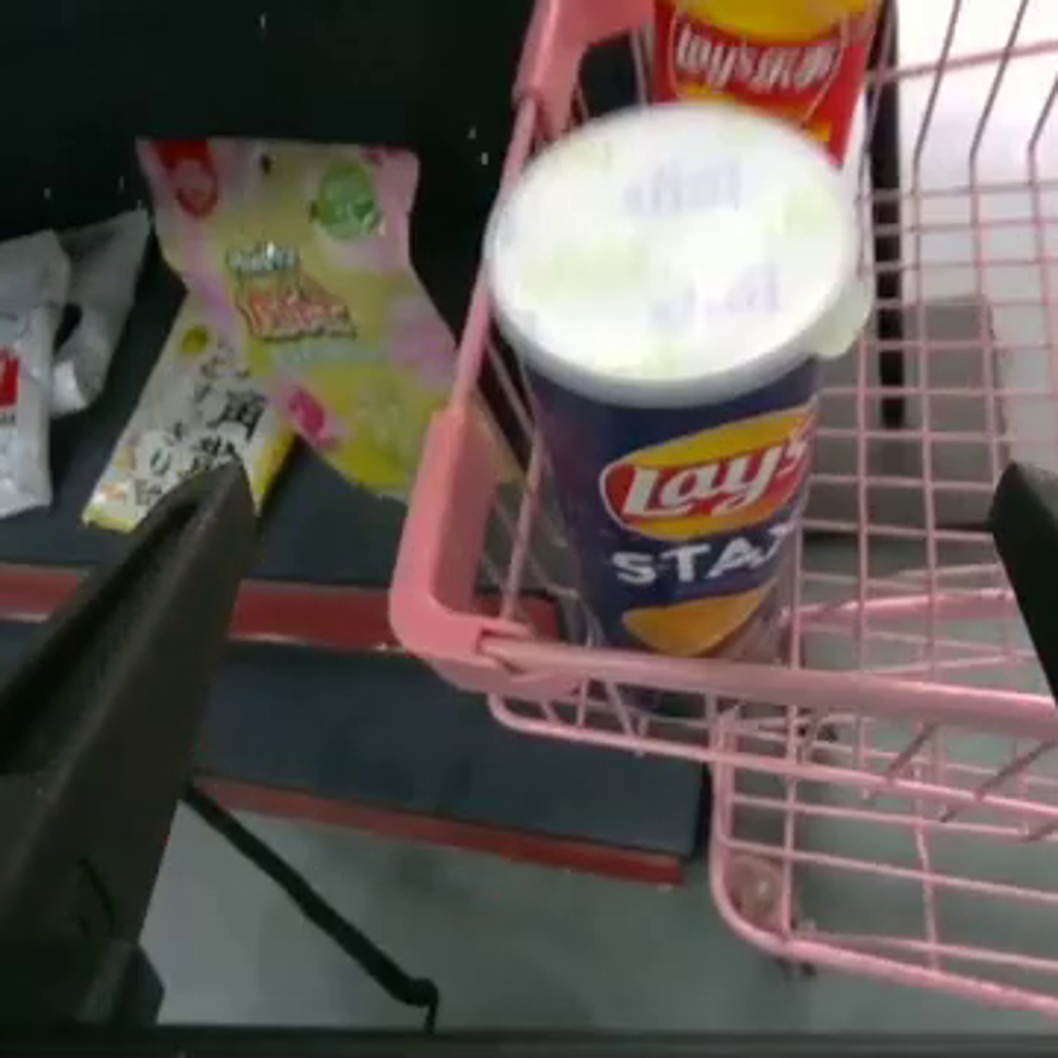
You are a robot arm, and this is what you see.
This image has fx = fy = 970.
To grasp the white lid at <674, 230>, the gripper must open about 6.8cm.
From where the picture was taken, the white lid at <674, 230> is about 18.3cm away.
